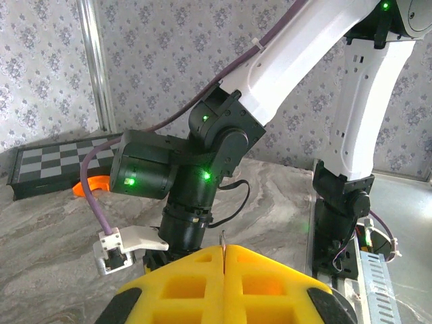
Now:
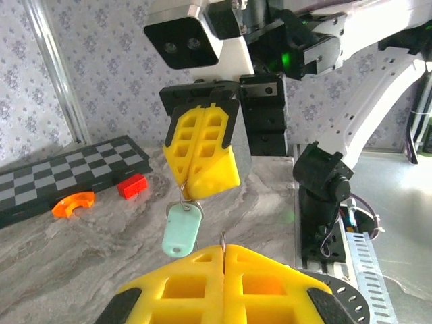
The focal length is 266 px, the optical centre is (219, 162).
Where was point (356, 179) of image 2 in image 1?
[375, 201]
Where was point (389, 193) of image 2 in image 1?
[410, 219]
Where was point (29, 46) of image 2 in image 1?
[74, 34]
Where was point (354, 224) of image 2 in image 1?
[370, 244]
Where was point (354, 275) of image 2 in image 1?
[365, 294]
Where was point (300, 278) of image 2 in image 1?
on the gripper
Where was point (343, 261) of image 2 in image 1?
[355, 279]
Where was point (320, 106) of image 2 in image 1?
hidden
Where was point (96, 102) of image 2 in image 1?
[127, 94]
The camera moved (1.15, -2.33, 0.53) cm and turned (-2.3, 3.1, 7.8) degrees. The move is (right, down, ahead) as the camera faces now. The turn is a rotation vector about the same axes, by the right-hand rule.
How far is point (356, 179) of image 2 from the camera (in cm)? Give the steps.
Match in image 1: (375, 201)
Lens distortion: small
Without the rotation = (375, 201) rotated by (2.3, -3.1, -7.8) degrees = (359, 169)
Shift in y = 169 - 179 = -10 px
Pixels from centre = 169 - 162 = 7 px
Depth = (focal length * move down - pixels from centre * move ahead) / shift = (266 * (-2.33) - 7 * 0.53) / (-10) = (-619.78 - 3.71) / (-10) = -623.49 / (-10) = 62.3 cm
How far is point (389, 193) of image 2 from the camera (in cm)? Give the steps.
Match in image 1: (410, 219)
Lens distortion: small
Without the rotation = (410, 219) rotated by (2.3, -3.1, -7.8) degrees = (393, 182)
Shift in y = 182 - 193 = -11 px
Pixels from centre = 182 - 162 = 20 px
Depth = (focal length * move down - pixels from centre * move ahead) / shift = (266 * (-2.33) - 20 * 0.53) / (-11) = (-619.78 - 10.6) / (-11) = -630.38 / (-11) = 57.3 cm
